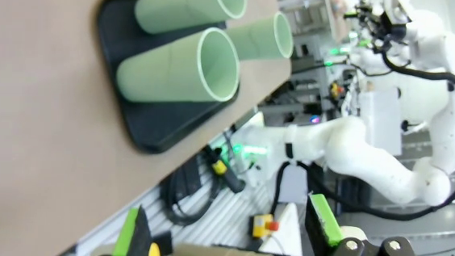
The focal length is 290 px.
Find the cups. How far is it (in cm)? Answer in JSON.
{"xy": [181, 68], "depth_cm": 32.1}
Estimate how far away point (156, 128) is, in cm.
46.9
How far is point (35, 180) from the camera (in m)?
0.30
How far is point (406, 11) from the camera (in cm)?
59.0
